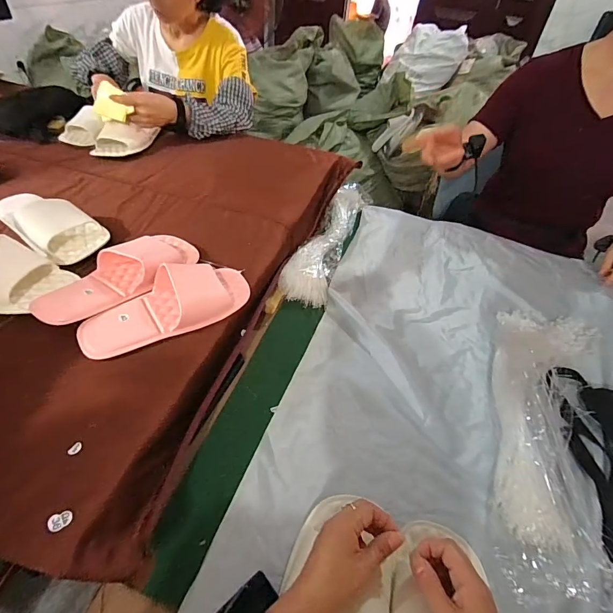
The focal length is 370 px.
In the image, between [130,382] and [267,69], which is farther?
[267,69]

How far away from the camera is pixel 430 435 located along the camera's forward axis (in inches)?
21.63

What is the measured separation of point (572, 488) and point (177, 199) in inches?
31.87

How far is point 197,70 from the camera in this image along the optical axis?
111.4 centimetres

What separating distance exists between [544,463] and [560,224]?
80.9 centimetres

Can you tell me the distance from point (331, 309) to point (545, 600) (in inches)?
19.22

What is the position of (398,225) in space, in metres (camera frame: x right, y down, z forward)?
(0.234, -0.205, 0.939)

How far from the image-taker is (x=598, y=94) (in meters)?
0.852

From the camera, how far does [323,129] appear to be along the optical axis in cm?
212.0

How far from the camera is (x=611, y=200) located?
1019 mm

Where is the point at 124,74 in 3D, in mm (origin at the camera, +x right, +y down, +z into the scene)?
(-586, -748, 1193)

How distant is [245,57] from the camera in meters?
1.077

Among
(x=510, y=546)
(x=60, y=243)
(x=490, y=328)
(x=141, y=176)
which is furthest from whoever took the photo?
(x=141, y=176)

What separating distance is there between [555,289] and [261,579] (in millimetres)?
845

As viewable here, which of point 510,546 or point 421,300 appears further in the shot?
point 421,300

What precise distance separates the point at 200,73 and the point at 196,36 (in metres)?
0.093

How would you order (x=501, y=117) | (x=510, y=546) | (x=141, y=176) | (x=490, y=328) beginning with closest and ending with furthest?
1. (x=510, y=546)
2. (x=490, y=328)
3. (x=141, y=176)
4. (x=501, y=117)

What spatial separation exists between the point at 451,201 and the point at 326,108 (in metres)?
1.610

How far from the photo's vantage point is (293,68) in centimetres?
230.2

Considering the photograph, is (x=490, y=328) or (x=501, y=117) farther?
(x=501, y=117)

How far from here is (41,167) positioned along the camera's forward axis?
0.806 metres

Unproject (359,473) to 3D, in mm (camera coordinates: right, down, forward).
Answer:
(72, 226, 502)

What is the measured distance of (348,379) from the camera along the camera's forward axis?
0.609m
